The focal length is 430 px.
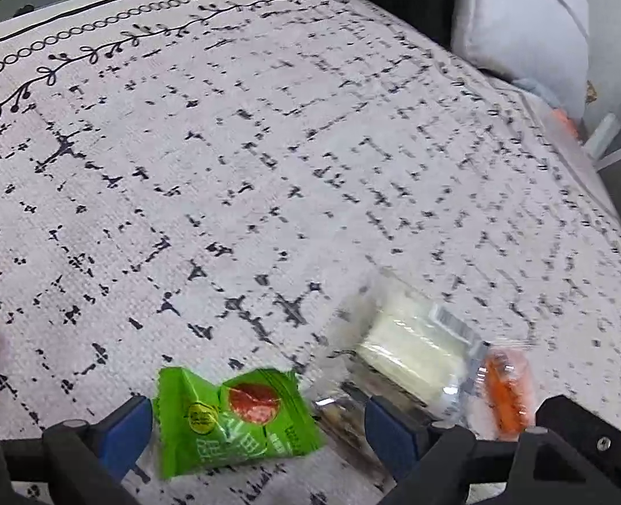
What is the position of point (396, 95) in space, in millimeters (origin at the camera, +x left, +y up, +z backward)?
(-75, 135, -344)

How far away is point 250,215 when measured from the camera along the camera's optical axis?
0.221 metres

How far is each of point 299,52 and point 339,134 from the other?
10.2 cm

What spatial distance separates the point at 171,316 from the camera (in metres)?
0.178

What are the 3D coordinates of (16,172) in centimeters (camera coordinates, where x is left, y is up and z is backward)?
(15.2, 4.7, -18.4)

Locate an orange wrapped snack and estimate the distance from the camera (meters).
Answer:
(506, 392), 0.208 meters

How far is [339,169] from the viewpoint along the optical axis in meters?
0.263

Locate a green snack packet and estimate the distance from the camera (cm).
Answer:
(236, 421), 14.2 cm

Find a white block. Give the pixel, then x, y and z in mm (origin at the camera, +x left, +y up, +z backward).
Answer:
[408,349], at (-45, -43, -187)

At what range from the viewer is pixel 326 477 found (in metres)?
0.163

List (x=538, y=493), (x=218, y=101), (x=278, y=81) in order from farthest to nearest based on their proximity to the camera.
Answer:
(x=278, y=81), (x=218, y=101), (x=538, y=493)

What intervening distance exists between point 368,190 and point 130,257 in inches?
5.82

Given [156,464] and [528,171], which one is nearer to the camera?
[156,464]

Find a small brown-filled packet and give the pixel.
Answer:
(345,429)

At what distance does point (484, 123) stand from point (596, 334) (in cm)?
21.8

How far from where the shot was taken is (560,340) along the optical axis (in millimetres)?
266

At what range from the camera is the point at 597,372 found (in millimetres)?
263

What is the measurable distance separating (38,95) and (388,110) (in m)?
0.251

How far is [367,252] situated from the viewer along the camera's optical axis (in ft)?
0.781

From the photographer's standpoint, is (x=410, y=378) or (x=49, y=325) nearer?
(x=49, y=325)

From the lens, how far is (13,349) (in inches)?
5.63
